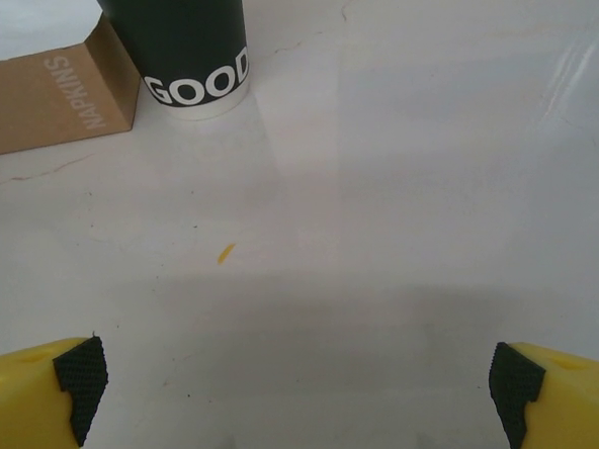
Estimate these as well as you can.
Q1. Report the depth value at point (247,196). (in centimeters) Answer in JSON.
A1. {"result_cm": 20.4}

Q2. Please report the distance between the lens and point (543,65). (in centimeters) Answer in JSON.
A2. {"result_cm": 25.0}

Q3. I'm trying to tell which is farther from the camera, point (263,276) or point (140,49). Answer in JSON.
A3. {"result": "point (140,49)"}

Q4. What depth would a depth sensor at the camera report for point (293,386), in centimeters? Answer in JSON.
A4. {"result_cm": 14.7}

Q5. camera to point (416,406) distance pls
(in centimeters) Answer in JSON.
A5. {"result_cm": 14.0}

Q6. How far off is point (205,96) from whoever took this picture, in centimeters? Answer in JSON.
A6. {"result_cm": 23.2}

Q7. how far away is point (205,96) from point (293,386)
(in centimeters) Answer in JSON.
A7. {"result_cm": 16.8}

